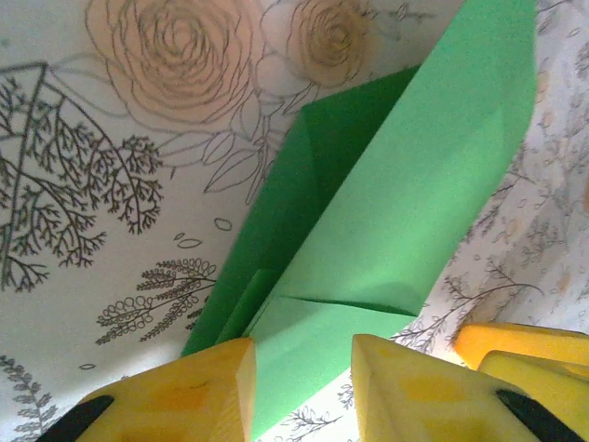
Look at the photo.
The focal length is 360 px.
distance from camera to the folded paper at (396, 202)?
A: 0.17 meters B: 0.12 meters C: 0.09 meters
B: 0.12 meters
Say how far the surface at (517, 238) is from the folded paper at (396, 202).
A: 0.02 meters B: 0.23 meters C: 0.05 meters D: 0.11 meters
D: 0.11 meters
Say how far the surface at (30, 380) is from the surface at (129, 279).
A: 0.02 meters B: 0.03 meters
B: 0.03 meters
